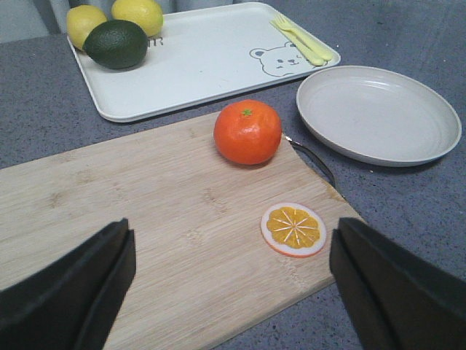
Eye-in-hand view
### How wide is the orange at (248, 124) where the fingers would close on it?
In reality, the orange at (248, 124) is 0.069 meters wide.

